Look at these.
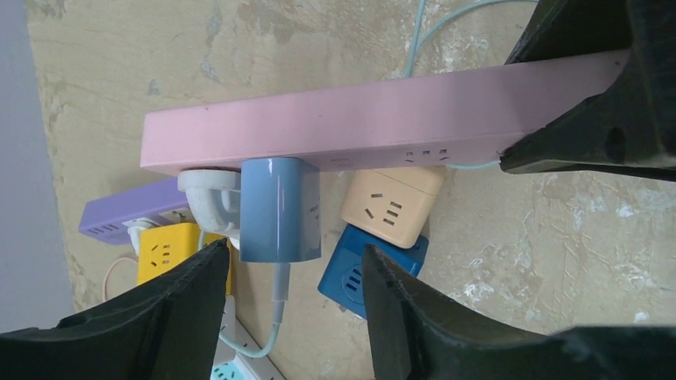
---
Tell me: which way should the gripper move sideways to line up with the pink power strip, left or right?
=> right
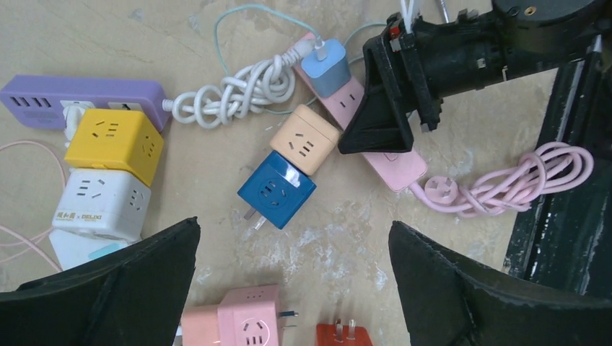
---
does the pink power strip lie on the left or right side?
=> right
